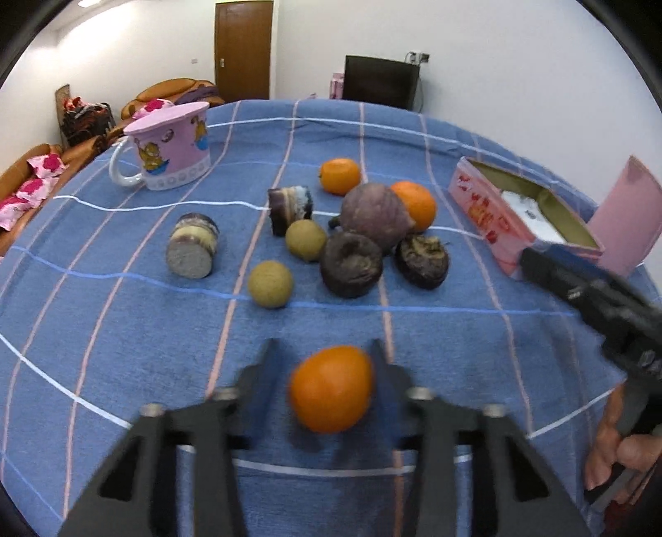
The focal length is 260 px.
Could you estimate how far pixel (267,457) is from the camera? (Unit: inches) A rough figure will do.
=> roughly 4 inches
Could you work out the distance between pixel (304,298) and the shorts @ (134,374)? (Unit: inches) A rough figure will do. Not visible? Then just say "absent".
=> absent
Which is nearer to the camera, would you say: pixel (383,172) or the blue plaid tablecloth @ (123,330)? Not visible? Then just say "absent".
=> the blue plaid tablecloth @ (123,330)
